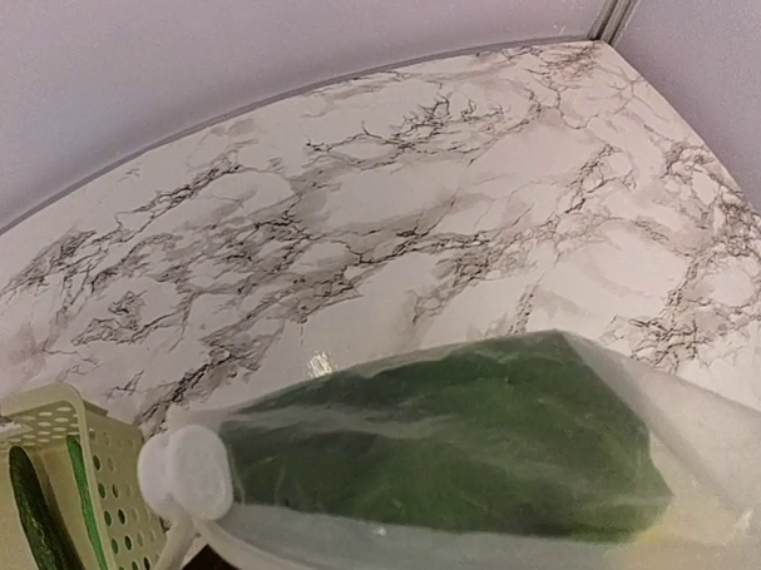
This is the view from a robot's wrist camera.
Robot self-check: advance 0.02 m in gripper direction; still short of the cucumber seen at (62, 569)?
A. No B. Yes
B
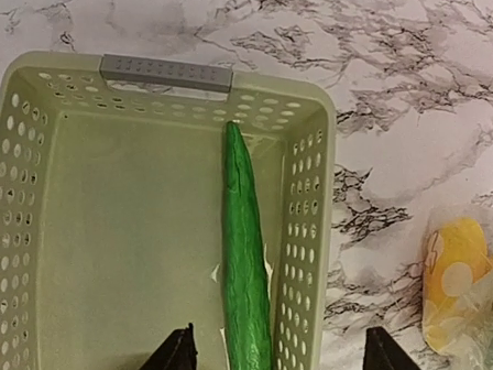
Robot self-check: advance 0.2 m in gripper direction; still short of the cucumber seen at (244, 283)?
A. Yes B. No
B
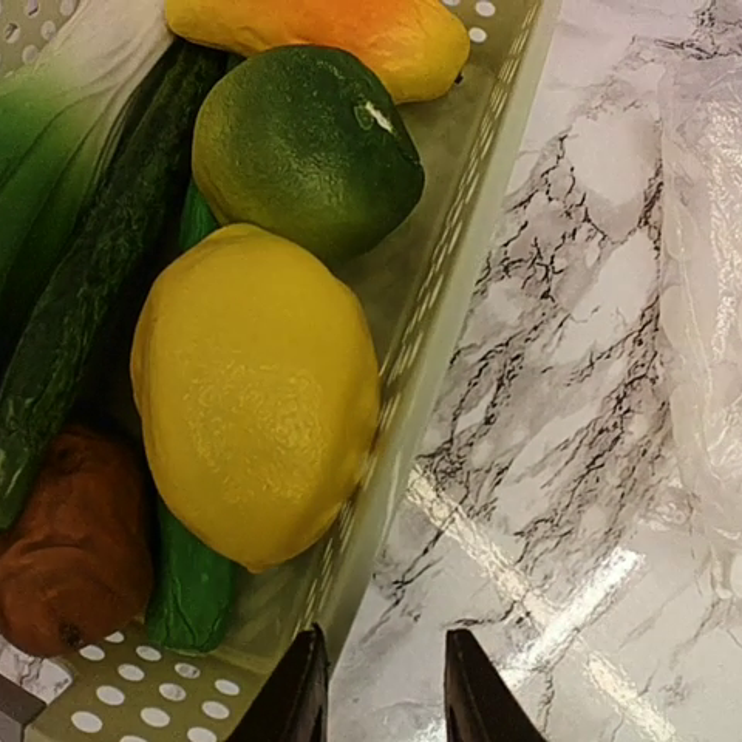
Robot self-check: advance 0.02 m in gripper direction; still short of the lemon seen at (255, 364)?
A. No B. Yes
B
